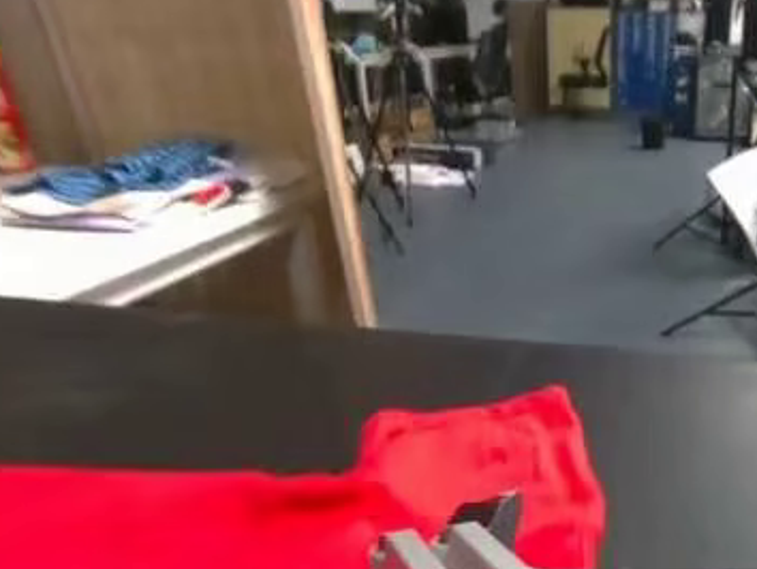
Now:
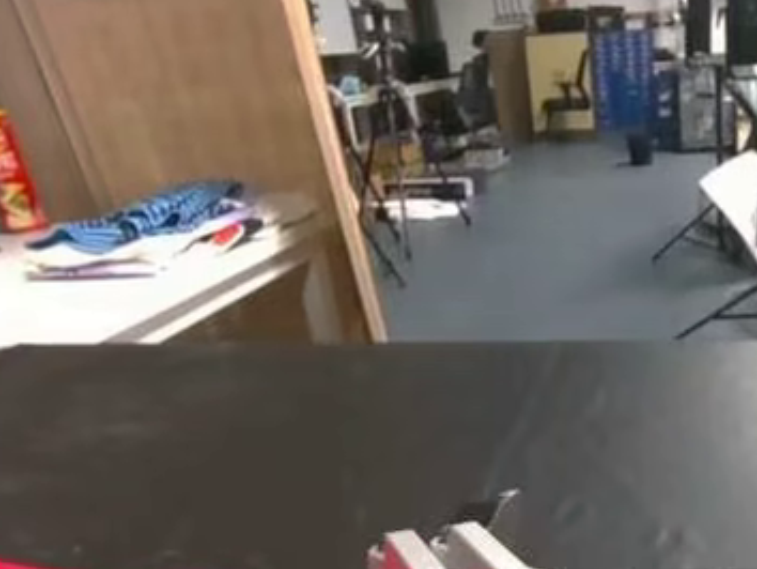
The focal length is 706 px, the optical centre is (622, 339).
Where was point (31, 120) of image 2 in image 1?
[25, 58]
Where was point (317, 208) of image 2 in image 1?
[306, 175]
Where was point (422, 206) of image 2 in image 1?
[428, 172]
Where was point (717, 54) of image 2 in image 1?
[734, 46]
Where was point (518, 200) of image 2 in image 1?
[526, 174]
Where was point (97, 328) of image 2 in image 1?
[65, 283]
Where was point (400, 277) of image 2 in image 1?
[399, 243]
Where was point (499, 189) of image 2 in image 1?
[507, 161]
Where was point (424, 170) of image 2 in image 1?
[434, 135]
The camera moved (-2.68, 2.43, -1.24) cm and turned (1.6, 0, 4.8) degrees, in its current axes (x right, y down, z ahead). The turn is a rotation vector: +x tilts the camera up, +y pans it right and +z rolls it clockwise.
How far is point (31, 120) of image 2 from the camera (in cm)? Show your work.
In image 1: (25, 58)
Lens distortion: too large to triangulate
Depth ≈ 132.9 cm
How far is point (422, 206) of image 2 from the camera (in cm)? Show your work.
In image 1: (428, 172)
Lens distortion: small
With the camera's turn undone = (428, 172) rotated by (-1.6, 0, -4.8) degrees = (417, 209)
Disparity in x = 417 − 422 = -5 px, too small to triangulate
Depth ≈ 473.0 cm
